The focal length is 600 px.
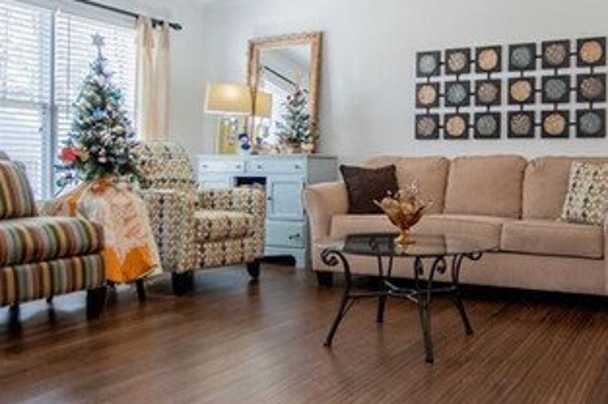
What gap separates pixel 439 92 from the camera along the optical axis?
4.74 metres

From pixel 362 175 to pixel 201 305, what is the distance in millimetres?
1500

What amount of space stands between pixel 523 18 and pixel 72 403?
3.85 m

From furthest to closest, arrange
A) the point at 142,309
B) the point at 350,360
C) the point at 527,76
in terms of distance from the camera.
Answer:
the point at 527,76
the point at 142,309
the point at 350,360

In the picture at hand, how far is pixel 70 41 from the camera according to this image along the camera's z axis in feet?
16.5

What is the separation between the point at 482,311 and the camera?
3.35 m

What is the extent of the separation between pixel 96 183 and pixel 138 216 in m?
0.35

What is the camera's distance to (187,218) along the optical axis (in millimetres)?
3984

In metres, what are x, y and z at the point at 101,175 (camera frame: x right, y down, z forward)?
(-1.22, -0.17, 3.93)

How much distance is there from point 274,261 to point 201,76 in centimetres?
216

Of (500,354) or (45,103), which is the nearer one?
(500,354)

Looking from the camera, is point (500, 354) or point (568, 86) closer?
point (500, 354)

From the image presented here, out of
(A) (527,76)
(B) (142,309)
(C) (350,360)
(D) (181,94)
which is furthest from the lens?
(D) (181,94)

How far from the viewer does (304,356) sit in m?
2.59

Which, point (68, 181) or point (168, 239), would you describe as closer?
point (168, 239)

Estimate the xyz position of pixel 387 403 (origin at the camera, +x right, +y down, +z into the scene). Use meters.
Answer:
(0.29, 0.67, 2.04)

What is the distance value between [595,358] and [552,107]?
7.74 ft

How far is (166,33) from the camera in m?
5.67

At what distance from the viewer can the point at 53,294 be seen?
3196mm

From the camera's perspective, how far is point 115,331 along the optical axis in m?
3.15

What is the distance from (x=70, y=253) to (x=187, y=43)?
3.30 m

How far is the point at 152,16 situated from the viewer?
5.65 metres

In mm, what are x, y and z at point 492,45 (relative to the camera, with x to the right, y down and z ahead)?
(1478, -1226, 4461)
